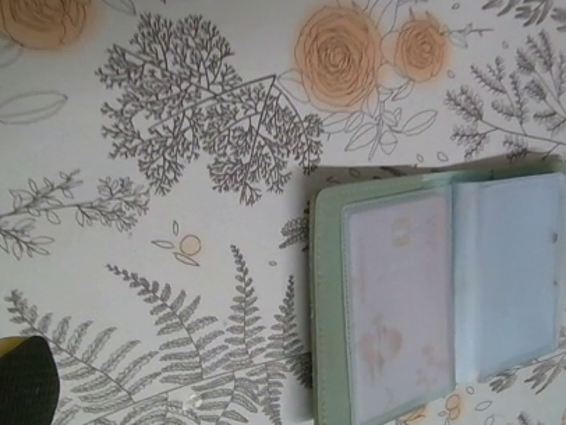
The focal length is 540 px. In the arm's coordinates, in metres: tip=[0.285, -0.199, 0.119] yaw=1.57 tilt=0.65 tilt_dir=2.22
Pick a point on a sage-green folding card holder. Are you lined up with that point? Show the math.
Sage-green folding card holder: at (346, 413)
Where the gripper would land if lowered straight down: (154, 246)
Error right in the image ≈ 0.071 m
Error up in the image ≈ -0.077 m
Image right, in the arm's axes = (cos(yaw), sin(yaw)) = (cos(1.57), sin(1.57)) = (0.001, 1.000)
Image up, in the arm's axes = (-sin(yaw), cos(yaw)) = (-1.000, 0.001)
Move = error right * image right + error up * image up = 0.071 * (0.001, 1.000) + (-0.077) * (-1.000, 0.001) = (0.077, 0.071) m
New position = tip + move = (0.285, -0.199) + (0.077, 0.071) = (0.362, -0.128) m
Length of the move = sqrt(0.077^2 + 0.071^2) = 0.105 m
Lined up (within 0.02 m)? 0.105 >= 0.02, so no
